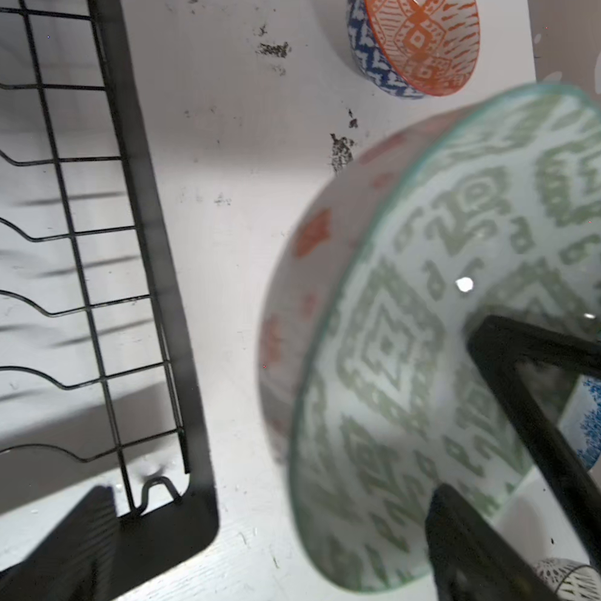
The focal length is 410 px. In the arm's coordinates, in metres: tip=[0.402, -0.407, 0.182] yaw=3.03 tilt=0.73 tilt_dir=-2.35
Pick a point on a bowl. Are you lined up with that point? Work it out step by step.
Bowl: at (414, 27)
Going straight down, the gripper lands at: (129, 388)
Error right in the picture ≈ 0.219 m
Error up in the picture ≈ 0.259 m
Picture right, in the arm's axes = (cos(yaw), sin(yaw)) = (cos(3.03), sin(3.03)) = (-0.994, 0.111)
Picture up, in the arm's axes = (-sin(yaw), cos(yaw)) = (-0.111, -0.994)
Move = error right × picture right + error up × picture up = 0.219 × (-0.994, 0.111) + 0.259 × (-0.111, -0.994) = (-0.246, -0.233) m
Goal = tip + move = (0.402, -0.407) + (-0.246, -0.233) = (0.156, -0.640) m
Length of the move = √((-0.246)² + (-0.233)²) = 0.339 m
Lined up (within 0.02 m)? 0.339 ≥ 0.02, so no
